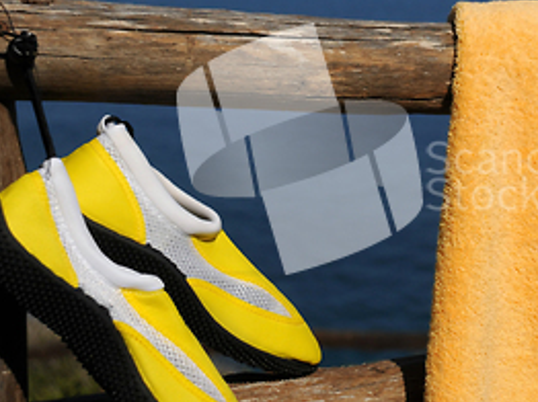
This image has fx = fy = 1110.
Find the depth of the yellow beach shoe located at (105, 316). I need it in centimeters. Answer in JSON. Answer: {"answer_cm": 70.7}
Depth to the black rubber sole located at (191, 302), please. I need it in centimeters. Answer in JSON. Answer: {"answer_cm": 77.2}
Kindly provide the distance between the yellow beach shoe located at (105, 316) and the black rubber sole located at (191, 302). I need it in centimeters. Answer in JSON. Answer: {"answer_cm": 7.6}
